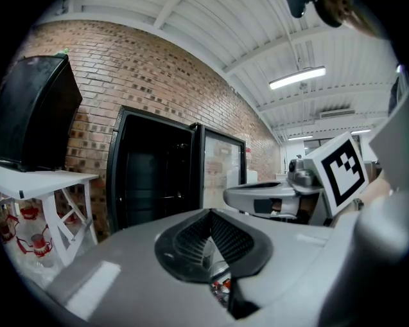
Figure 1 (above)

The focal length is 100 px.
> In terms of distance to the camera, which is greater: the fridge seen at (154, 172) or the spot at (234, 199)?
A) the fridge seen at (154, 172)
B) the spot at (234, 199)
A)
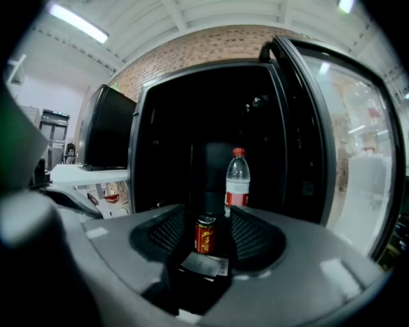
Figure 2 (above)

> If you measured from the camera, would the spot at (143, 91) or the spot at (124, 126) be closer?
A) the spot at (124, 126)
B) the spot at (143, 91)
B)
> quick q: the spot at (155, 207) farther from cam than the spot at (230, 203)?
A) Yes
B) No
A)
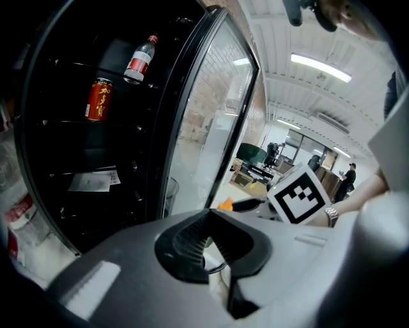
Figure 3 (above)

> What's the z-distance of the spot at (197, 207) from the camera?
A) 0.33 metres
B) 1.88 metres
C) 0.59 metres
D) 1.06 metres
C)
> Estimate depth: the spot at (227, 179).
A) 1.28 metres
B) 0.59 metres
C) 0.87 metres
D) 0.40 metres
A)
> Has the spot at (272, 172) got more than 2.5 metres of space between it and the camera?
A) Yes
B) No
B)
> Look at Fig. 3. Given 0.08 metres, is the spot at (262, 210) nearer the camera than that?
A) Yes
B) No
B)
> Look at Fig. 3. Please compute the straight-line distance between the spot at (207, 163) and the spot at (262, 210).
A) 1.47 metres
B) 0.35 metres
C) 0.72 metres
B)
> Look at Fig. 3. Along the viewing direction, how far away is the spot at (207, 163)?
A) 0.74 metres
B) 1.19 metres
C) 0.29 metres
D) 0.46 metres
D)
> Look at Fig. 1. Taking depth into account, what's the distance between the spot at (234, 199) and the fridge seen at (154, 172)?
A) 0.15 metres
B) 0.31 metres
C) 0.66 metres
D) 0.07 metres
C)
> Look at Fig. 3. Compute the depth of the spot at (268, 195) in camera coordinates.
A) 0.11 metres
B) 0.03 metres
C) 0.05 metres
A)
